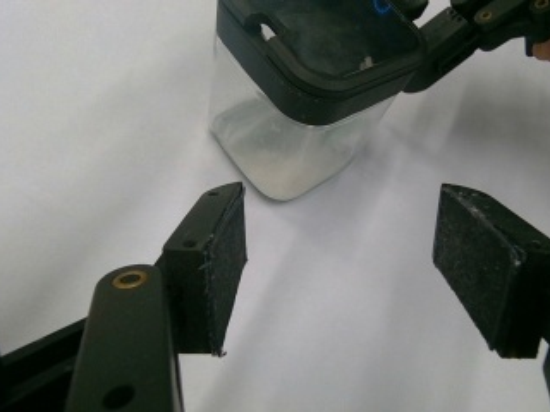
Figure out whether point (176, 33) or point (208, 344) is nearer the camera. point (208, 344)
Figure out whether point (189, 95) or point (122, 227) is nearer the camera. point (122, 227)
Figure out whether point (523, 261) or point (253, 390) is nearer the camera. point (523, 261)
